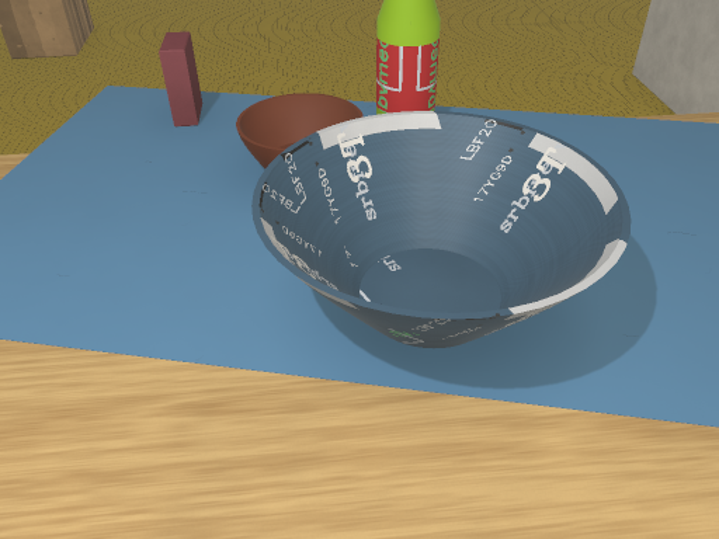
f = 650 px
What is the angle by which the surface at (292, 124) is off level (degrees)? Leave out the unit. 61
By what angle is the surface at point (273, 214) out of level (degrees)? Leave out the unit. 56
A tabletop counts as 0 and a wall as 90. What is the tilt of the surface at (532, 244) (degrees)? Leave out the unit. 53
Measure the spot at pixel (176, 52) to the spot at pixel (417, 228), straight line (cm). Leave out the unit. 22
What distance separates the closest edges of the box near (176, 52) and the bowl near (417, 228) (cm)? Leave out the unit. 17
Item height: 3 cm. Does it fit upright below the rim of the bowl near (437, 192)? yes
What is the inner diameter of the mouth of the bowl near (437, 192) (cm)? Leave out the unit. 16
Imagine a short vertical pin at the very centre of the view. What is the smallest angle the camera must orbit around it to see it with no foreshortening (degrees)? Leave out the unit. 39
